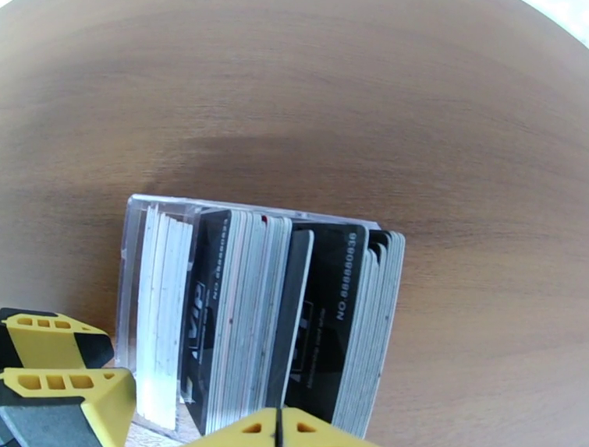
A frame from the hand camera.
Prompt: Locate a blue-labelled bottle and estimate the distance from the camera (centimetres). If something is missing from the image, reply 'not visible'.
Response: not visible

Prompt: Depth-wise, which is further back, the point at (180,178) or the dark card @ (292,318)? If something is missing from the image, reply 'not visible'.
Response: point at (180,178)

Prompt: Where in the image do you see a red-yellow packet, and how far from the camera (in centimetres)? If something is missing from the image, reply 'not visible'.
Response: not visible

